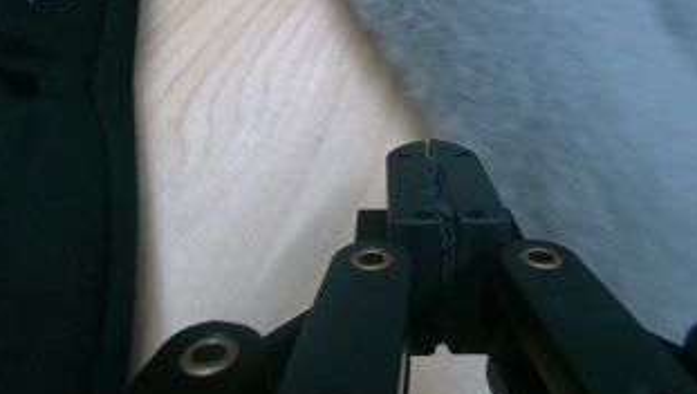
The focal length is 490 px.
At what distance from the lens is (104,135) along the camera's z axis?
128mm

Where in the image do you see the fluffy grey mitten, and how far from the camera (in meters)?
[612, 92], 0.128 meters

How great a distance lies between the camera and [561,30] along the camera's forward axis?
13.6cm

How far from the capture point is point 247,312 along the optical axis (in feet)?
0.399

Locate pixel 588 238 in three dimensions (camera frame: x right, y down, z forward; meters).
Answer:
(0.058, 0.010, 0.112)

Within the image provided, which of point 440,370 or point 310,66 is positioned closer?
point 440,370

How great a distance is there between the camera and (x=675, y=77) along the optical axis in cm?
13.4

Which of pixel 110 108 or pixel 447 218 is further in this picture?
pixel 110 108

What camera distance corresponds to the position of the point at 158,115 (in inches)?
5.49

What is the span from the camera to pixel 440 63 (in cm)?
13.3

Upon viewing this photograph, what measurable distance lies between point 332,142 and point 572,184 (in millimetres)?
64

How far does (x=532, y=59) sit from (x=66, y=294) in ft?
0.423

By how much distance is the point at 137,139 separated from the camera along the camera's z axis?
13.7 cm

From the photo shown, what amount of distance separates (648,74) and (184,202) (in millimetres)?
135

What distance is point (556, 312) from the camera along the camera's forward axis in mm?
61

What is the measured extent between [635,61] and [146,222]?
0.143 metres

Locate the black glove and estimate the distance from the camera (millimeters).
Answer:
(10, 193), 119 millimeters

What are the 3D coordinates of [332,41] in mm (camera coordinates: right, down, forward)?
(-4, -47, 148)

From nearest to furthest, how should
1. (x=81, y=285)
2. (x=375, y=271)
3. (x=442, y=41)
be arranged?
(x=375, y=271), (x=81, y=285), (x=442, y=41)
